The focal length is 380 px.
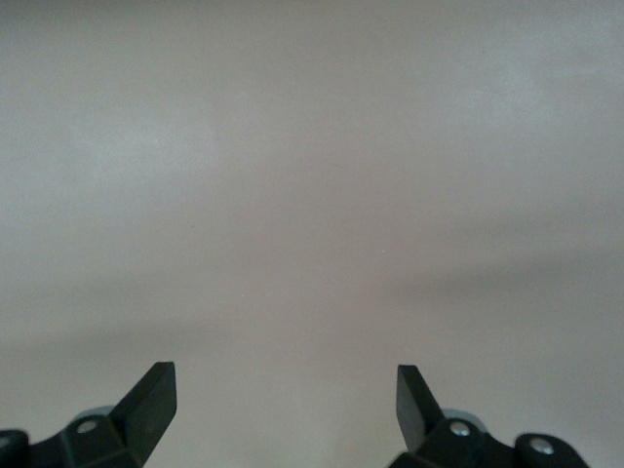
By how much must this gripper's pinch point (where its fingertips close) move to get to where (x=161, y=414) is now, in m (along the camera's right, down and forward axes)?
(-0.045, 0.006, -0.027)

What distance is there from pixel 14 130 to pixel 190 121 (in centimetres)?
26.0

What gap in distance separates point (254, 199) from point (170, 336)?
0.843ft

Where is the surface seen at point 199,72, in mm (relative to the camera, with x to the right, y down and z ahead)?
(-158, -223, 514)

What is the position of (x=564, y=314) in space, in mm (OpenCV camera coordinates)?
(369, 117, 552)

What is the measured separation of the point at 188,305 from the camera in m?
0.577

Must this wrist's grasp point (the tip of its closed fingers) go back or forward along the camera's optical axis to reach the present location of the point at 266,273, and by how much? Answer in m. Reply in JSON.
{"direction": "forward", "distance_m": 0.398}

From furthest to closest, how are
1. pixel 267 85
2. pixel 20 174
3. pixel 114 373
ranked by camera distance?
pixel 114 373 → pixel 20 174 → pixel 267 85

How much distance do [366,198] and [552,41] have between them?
1.033ft

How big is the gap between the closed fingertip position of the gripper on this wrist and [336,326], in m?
0.418

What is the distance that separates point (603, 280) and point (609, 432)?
24.7 cm

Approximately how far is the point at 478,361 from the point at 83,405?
63.9 centimetres

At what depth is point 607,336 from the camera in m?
0.555

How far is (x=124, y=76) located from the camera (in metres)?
0.519

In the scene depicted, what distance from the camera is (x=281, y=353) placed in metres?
0.585

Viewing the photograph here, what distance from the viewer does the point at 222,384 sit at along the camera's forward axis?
599mm

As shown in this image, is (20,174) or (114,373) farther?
(114,373)

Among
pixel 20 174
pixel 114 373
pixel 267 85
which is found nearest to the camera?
pixel 267 85

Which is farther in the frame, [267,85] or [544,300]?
[544,300]

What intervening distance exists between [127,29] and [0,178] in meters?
0.290

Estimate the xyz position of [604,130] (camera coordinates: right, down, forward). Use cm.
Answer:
(39.2, -14.2, 50.4)

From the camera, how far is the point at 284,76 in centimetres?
51.0

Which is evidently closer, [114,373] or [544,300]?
[544,300]

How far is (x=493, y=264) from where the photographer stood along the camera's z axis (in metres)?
0.544

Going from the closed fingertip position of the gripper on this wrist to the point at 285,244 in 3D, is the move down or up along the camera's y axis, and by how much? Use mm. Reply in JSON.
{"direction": "up", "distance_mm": 47}

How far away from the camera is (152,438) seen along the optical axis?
5.08 inches

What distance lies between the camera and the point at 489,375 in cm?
57.5
